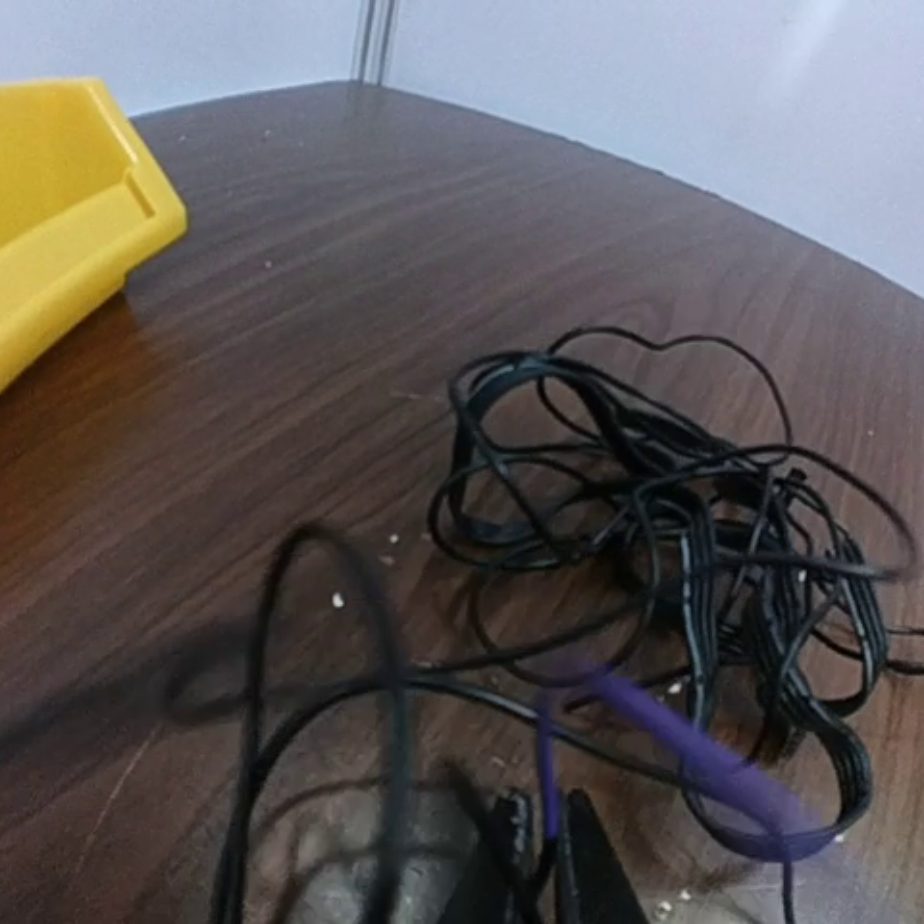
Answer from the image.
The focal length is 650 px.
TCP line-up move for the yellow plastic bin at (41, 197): Left by 19 cm / up by 11 cm
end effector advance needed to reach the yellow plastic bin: 14 cm
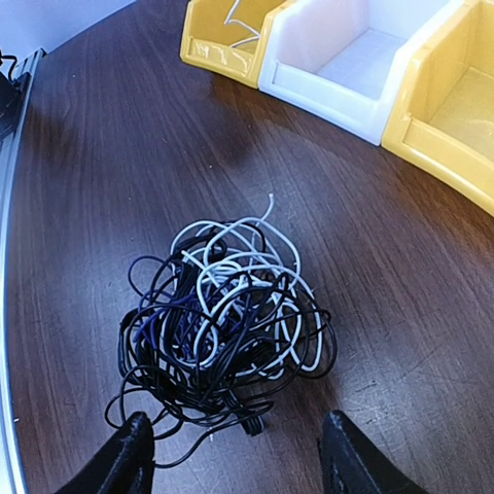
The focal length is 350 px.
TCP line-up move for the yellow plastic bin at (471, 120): Right by 20 cm / up by 9 cm
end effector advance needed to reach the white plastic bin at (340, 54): 30 cm
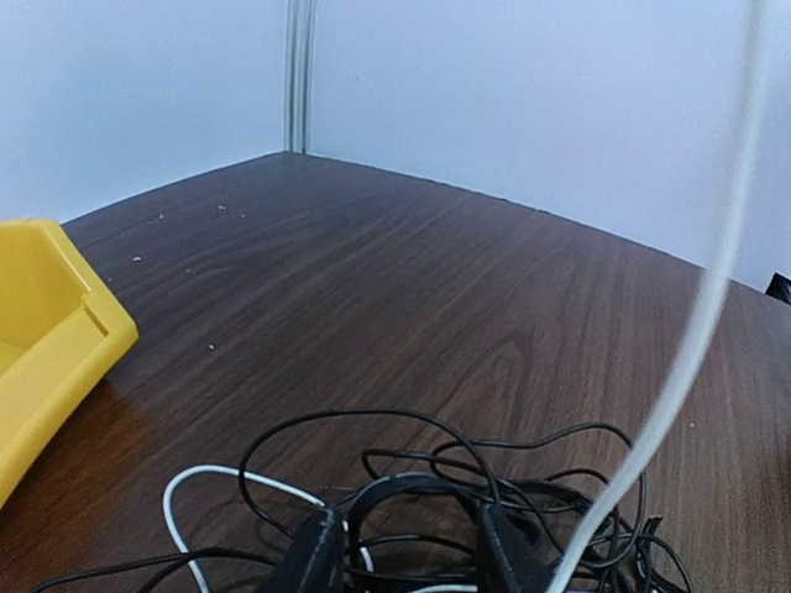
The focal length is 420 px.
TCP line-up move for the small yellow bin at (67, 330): Left by 14 cm / up by 3 cm
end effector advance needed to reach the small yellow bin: 5 cm
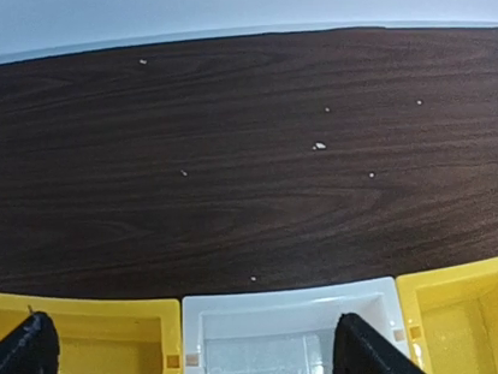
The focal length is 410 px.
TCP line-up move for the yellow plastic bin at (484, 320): Right by 23 cm / down by 15 cm
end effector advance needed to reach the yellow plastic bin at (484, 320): 9 cm
